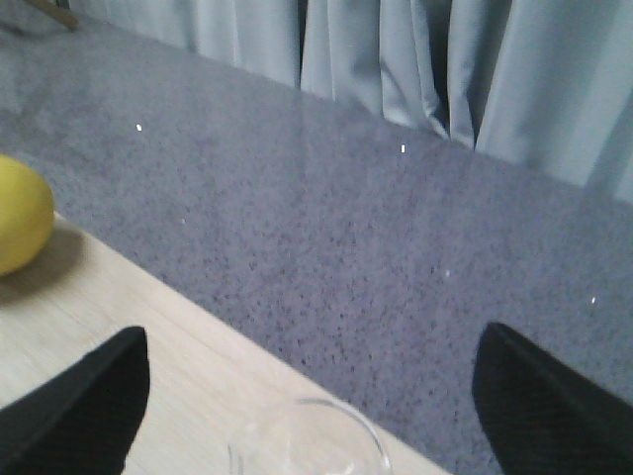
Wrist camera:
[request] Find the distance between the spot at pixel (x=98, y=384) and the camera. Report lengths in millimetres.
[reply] It's roughly 89 millimetres from the lens.
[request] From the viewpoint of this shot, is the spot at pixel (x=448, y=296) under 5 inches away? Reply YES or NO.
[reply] NO
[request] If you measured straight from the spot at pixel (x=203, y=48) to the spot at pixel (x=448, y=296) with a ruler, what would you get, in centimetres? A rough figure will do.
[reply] Roughly 54 centimetres.
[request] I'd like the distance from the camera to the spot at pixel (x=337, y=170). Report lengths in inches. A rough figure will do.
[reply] Approximately 18 inches.
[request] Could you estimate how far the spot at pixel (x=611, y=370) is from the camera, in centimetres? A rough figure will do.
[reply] Depth: 28 centimetres.
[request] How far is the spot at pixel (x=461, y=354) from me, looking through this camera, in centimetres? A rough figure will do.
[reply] The camera is 28 centimetres from the spot at pixel (x=461, y=354).
